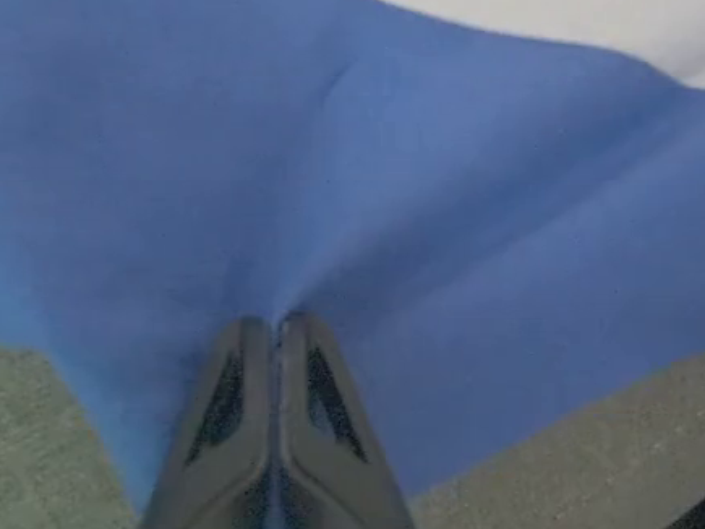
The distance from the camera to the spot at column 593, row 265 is 16 cm.
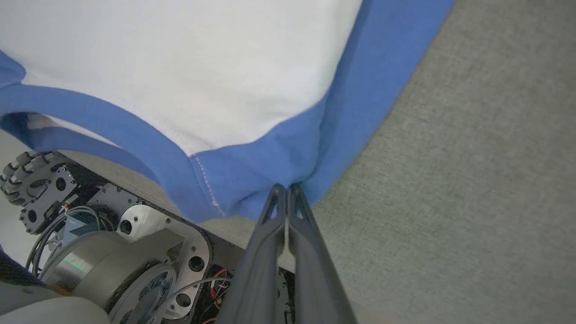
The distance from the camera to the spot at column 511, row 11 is 9 cm.
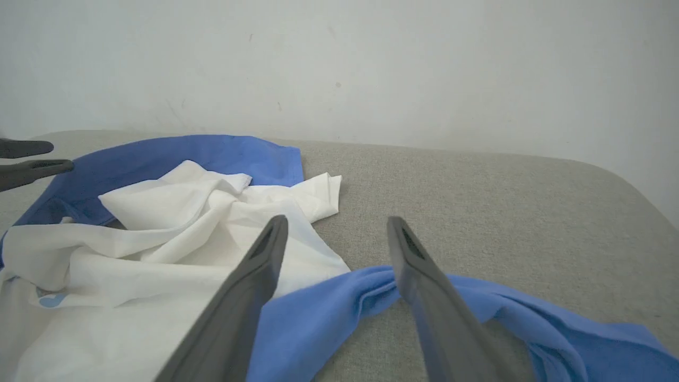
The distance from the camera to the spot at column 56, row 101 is 64 cm.
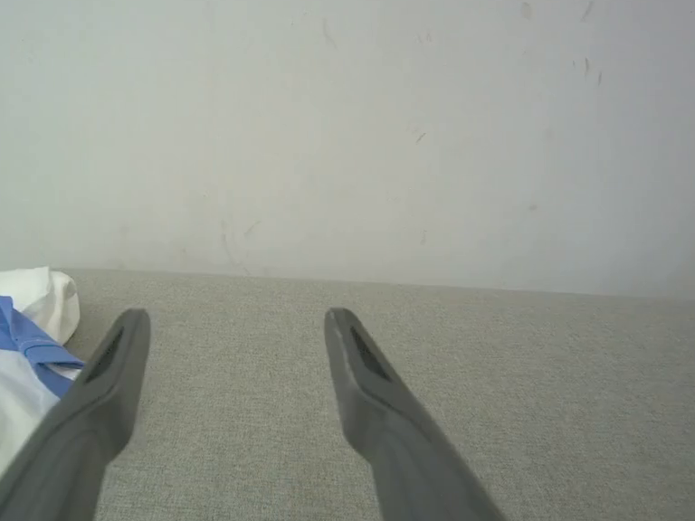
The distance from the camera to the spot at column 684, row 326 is 47 cm.
